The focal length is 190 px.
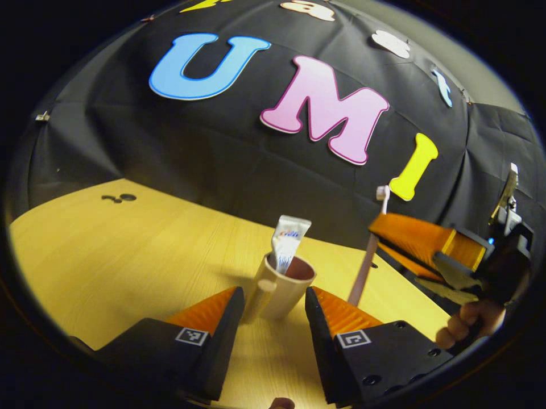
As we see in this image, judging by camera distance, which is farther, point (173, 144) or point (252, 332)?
point (173, 144)

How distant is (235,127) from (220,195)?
233 millimetres

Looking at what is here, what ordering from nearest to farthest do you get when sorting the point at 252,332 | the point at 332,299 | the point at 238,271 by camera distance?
the point at 332,299
the point at 252,332
the point at 238,271

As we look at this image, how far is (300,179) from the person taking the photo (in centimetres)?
52.6

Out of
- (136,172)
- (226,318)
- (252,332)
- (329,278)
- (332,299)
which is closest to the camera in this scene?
(226,318)

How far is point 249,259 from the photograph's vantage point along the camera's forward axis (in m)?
0.366

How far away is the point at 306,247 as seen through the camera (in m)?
0.528

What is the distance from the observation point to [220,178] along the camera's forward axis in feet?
1.672

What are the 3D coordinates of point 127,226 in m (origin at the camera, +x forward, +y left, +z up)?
(0.283, 0.299, -0.048)

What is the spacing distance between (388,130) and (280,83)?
15.19 inches

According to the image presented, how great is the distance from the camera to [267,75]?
0.377 meters

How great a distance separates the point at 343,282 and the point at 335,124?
0.484 metres

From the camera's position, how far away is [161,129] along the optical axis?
40.9 centimetres

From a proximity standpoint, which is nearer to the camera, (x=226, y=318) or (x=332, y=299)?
(x=226, y=318)

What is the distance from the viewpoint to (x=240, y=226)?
0.514 metres

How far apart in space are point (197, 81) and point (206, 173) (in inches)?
12.29

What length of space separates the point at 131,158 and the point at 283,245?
569 millimetres

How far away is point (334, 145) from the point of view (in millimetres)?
479

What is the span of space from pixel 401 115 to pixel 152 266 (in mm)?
836

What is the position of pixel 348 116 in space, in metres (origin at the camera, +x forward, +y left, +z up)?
(0.447, -0.219, 0.298)

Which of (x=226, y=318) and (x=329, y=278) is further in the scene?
(x=329, y=278)

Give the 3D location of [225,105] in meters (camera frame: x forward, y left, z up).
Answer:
(0.402, 0.126, 0.294)

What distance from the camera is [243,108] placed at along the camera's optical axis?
411 mm
